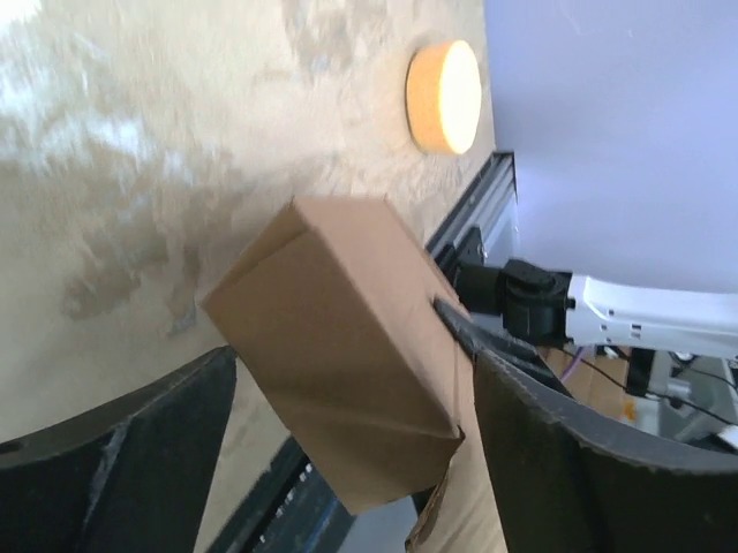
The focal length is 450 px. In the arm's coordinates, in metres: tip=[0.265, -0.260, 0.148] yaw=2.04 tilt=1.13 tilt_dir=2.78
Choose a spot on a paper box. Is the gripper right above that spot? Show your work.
Paper box: pixel (324, 308)
Spot straight below the gripper: (328, 349)
Error right in the image: about -0.001 m
Error up in the image: about 0.014 m
Image right, in the arm's axes = (cos(yaw), sin(yaw)) = (cos(2.04), sin(2.04)) = (-0.452, 0.892)
Image up, in the arm's axes = (-sin(yaw), cos(yaw)) = (-0.892, -0.452)
Move = error right * image right + error up * image up = -0.001 * (-0.452, 0.892) + 0.014 * (-0.892, -0.452) = (-0.012, -0.007) m
New position = tip + move = (0.265, -0.260) + (-0.012, -0.007) = (0.253, -0.267) m
Length of the move = sqrt((-0.012)^2 + (-0.007)^2) = 0.014 m
Lined up (within 0.02 m)? 0.014 < 0.02, so yes
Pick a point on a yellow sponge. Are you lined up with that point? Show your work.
Yellow sponge: pixel (444, 86)
Spot straight below the gripper: (328, 349)
Error right in the image: about 0.296 m
Error up in the image: about 0.154 m
Image right, in the arm's axes = (cos(yaw), sin(yaw)) = (cos(2.04), sin(2.04)) = (-0.452, 0.892)
Image up, in the arm's axes = (-sin(yaw), cos(yaw)) = (-0.892, -0.452)
Move = error right * image right + error up * image up = 0.296 * (-0.452, 0.892) + 0.154 * (-0.892, -0.452) = (-0.271, 0.194) m
New position = tip + move = (0.265, -0.260) + (-0.271, 0.194) = (-0.006, -0.066) m
Length of the move = sqrt((-0.271)^2 + 0.194^2) = 0.333 m
Lined up (within 0.02 m)? 0.333 >= 0.02, so no
